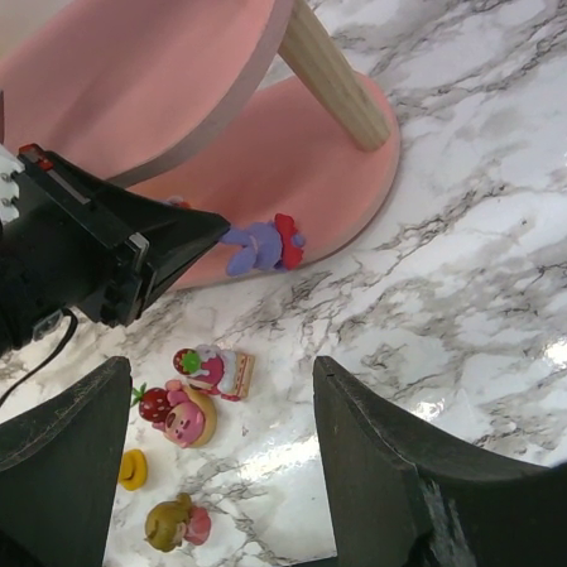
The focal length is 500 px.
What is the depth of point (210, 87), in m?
0.26
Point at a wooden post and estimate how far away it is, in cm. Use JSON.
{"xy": [308, 51], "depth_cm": 29.6}
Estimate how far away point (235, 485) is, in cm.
42.1
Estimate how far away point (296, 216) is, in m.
0.41
